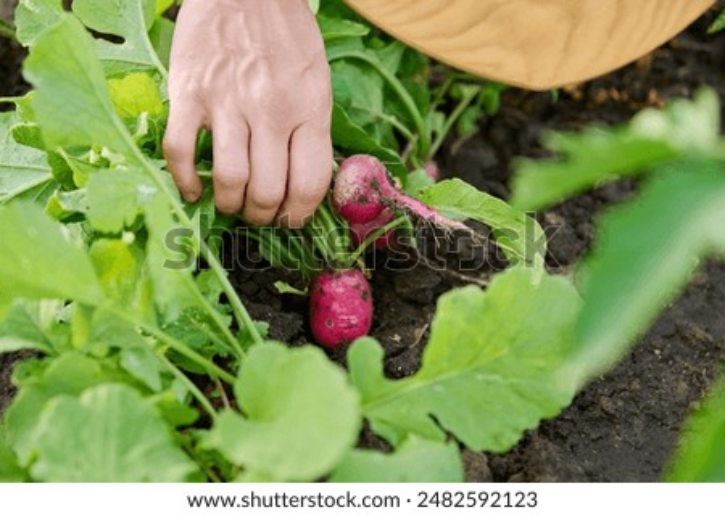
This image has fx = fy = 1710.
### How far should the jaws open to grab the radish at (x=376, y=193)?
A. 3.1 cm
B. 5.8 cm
A

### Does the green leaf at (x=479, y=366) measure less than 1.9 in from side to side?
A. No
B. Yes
A

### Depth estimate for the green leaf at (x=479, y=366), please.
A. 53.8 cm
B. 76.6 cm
B

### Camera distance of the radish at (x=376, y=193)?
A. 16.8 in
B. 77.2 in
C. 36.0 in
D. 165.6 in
C

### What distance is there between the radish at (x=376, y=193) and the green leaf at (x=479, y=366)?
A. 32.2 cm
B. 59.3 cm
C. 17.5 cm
C

